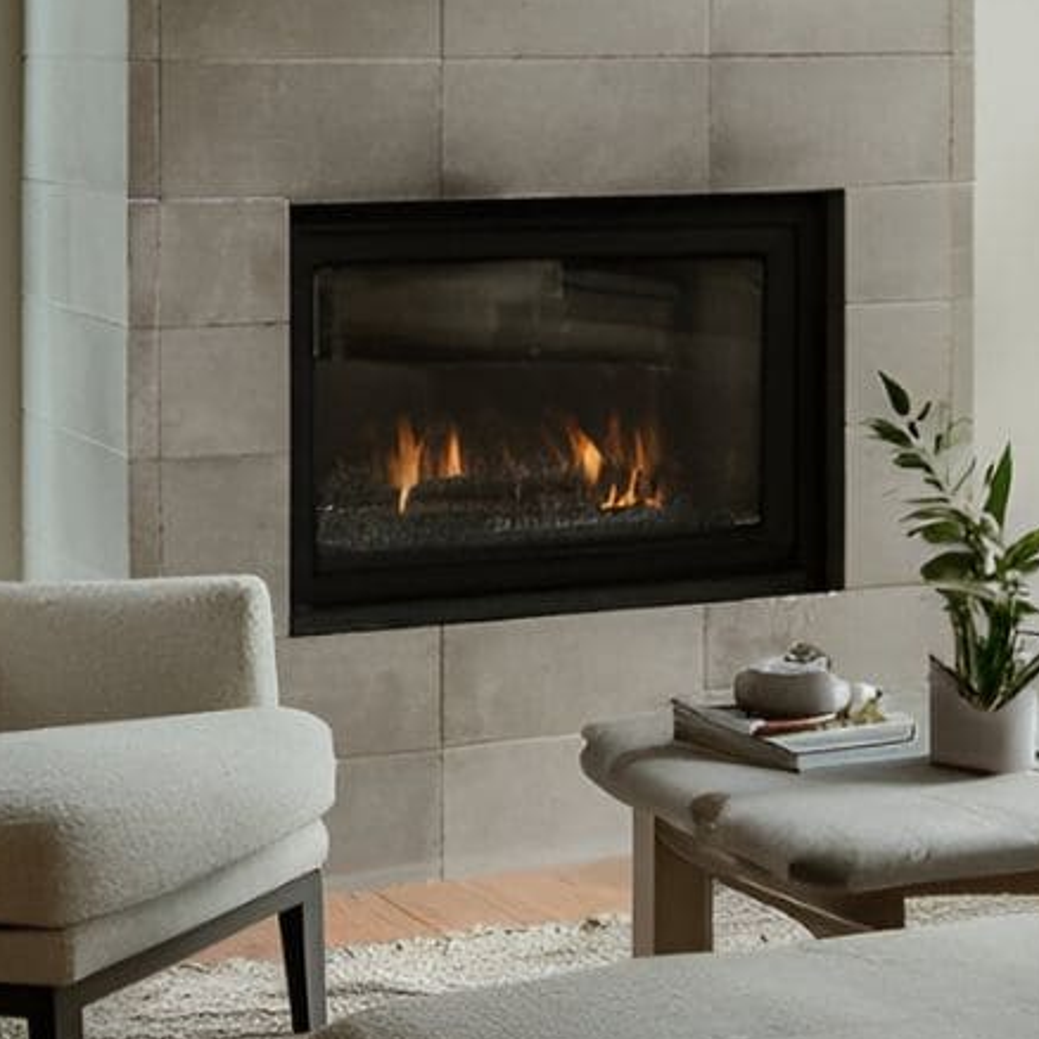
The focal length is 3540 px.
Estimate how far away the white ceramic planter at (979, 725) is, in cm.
427.0
